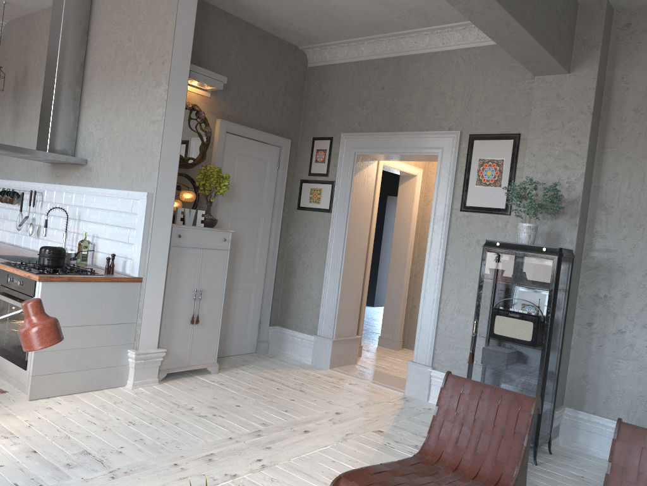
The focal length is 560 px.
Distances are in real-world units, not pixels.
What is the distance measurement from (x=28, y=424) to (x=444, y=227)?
343cm

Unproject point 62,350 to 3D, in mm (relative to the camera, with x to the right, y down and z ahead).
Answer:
(-2006, 757, 3933)

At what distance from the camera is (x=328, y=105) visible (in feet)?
19.4

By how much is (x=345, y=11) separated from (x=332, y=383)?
3317 millimetres

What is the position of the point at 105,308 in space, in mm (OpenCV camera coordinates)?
(-1799, 485, 4152)

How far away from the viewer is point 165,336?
4.58 m

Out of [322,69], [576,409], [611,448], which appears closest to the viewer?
[611,448]

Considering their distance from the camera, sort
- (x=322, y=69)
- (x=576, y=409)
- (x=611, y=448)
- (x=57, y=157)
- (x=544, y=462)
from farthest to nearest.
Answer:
(x=322, y=69) > (x=57, y=157) > (x=576, y=409) > (x=544, y=462) > (x=611, y=448)

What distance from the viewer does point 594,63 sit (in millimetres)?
4085

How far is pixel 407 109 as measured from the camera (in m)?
5.30

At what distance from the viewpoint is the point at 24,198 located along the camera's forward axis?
223 inches

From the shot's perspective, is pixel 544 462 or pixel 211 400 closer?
pixel 544 462

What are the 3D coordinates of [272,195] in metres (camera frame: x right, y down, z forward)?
(-0.80, -0.50, 5.89)

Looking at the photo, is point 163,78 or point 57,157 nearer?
point 163,78

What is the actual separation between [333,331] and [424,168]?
2638 millimetres

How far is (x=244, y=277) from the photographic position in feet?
18.7

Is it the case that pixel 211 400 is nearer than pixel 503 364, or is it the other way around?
pixel 503 364

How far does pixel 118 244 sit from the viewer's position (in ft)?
14.8

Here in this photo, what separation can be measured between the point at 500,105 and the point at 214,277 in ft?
9.40

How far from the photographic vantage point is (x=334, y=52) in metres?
5.85

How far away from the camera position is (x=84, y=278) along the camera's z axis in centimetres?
399

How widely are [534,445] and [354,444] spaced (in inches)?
48.0

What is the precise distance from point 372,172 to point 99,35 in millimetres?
2857
